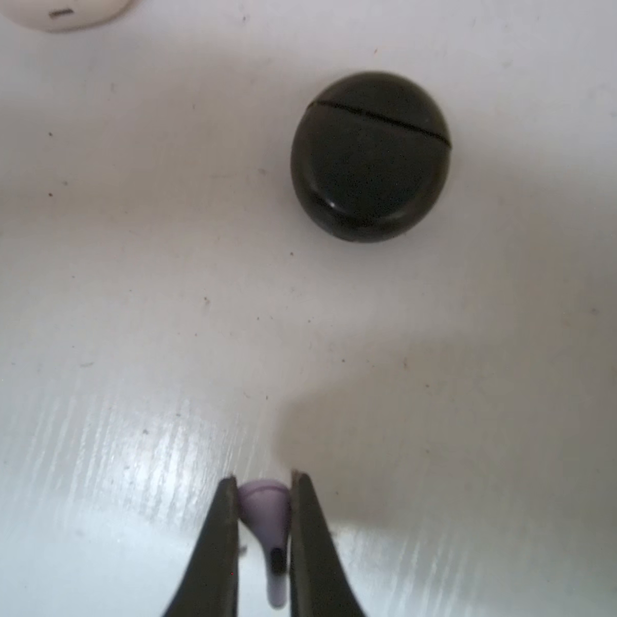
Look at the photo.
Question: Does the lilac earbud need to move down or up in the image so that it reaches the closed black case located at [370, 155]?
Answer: Up

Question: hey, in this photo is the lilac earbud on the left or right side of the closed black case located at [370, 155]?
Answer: Left

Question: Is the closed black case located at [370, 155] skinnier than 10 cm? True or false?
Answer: True

